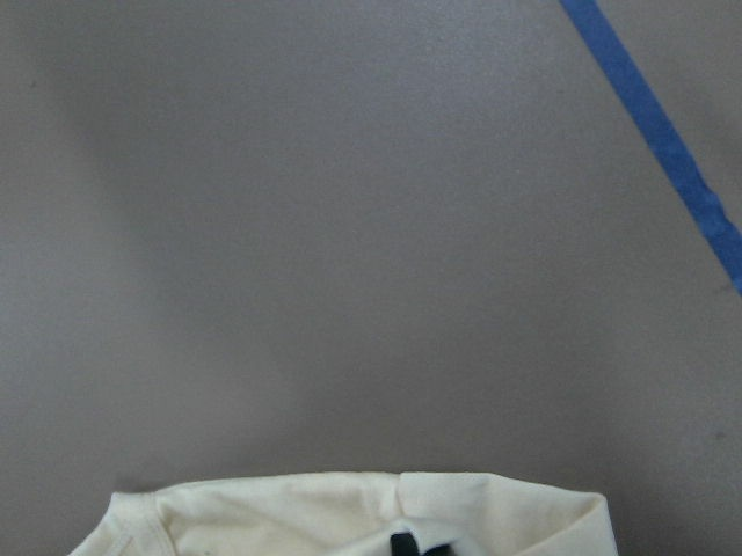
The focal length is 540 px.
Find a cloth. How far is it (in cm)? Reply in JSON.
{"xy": [339, 512], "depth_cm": 21.6}
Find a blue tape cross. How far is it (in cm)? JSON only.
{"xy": [622, 72], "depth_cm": 19.1}
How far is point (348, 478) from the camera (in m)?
0.21
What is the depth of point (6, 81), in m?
0.26
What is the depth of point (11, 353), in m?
0.26
